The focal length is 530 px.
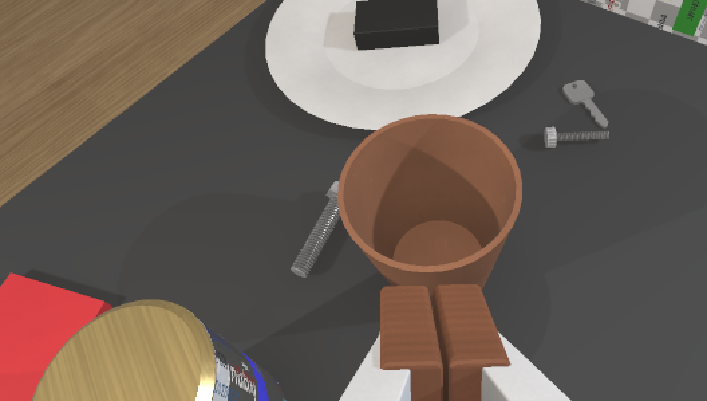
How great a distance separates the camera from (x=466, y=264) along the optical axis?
232 millimetres

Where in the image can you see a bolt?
(318, 235)

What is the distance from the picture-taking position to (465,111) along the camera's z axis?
37.3cm

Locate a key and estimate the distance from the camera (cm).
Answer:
(584, 98), 37.3 cm

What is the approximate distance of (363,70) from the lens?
1.402 feet

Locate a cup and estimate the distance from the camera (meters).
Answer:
(430, 200), 0.329 meters

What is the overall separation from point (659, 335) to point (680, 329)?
0.013m

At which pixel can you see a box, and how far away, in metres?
[397,22], 0.421 metres

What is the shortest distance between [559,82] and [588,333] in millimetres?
192

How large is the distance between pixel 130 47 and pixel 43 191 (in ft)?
5.403

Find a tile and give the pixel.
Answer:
[11, 350]

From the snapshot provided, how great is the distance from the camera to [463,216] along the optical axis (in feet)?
1.083

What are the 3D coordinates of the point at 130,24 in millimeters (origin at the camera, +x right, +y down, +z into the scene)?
(-813, -650, 1959)

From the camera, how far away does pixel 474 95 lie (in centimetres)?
38.0

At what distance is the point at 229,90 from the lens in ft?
1.474

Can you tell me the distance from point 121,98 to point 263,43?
1459 mm

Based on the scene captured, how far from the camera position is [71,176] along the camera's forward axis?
431 millimetres

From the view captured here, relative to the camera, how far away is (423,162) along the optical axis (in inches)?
11.95

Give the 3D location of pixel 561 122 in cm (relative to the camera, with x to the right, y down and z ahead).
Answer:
(15.3, -5.7, 37.0)
